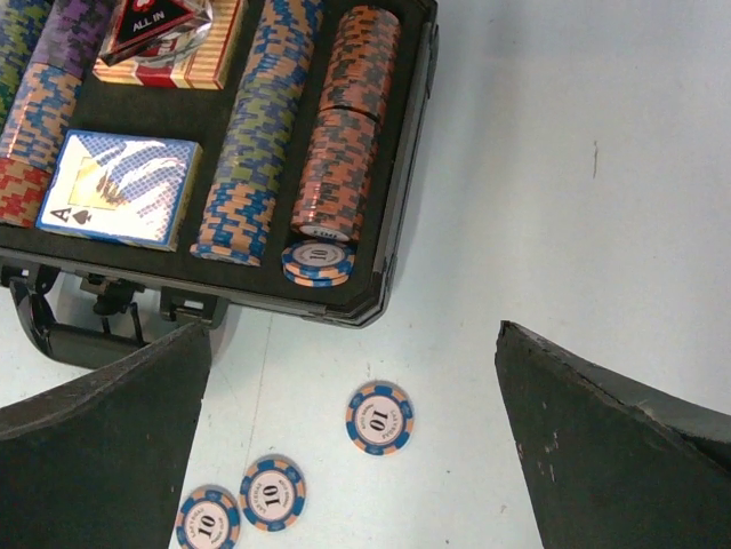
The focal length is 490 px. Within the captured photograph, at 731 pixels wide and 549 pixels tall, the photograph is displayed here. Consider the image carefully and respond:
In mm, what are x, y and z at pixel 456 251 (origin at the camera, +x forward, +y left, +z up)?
(309, -56, 15)

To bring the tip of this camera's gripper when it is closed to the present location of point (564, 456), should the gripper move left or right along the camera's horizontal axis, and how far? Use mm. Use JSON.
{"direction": "right", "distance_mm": 46}

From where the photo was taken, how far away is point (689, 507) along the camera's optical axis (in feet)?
0.21

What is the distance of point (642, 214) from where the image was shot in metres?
0.30

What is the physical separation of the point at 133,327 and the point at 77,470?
0.26m

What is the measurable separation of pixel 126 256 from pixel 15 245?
0.08 metres

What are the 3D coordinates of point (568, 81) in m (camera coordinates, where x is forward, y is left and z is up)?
(0.326, -0.133, 0.127)

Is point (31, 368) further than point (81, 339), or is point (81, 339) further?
point (31, 368)

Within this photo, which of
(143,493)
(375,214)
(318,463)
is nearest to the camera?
(143,493)

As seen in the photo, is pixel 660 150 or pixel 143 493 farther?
pixel 660 150

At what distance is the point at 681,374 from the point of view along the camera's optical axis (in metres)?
0.27

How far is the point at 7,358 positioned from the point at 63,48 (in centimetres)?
21.7

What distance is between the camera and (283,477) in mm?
290

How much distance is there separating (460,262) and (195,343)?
0.20m

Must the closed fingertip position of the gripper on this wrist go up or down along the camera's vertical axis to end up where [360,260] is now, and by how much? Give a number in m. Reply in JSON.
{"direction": "up", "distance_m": 0.025}

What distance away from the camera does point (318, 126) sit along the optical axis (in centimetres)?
27.2

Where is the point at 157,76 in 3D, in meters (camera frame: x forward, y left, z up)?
(0.302, 0.130, 0.124)

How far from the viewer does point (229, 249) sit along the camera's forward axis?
25.3 centimetres

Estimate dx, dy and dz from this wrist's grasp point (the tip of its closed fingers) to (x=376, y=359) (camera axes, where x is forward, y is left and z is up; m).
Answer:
(0.151, -0.011, -0.034)

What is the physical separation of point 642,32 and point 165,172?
31.9cm

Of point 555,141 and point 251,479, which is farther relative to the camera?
point 555,141

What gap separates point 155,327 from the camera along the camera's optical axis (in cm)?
31.4

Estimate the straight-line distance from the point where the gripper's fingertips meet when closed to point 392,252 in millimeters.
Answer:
138

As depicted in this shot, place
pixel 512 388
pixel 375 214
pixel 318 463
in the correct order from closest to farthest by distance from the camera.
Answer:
pixel 512 388, pixel 375 214, pixel 318 463

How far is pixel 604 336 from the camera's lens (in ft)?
0.93

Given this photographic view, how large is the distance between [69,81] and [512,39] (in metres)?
0.30

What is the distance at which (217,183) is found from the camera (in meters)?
0.27
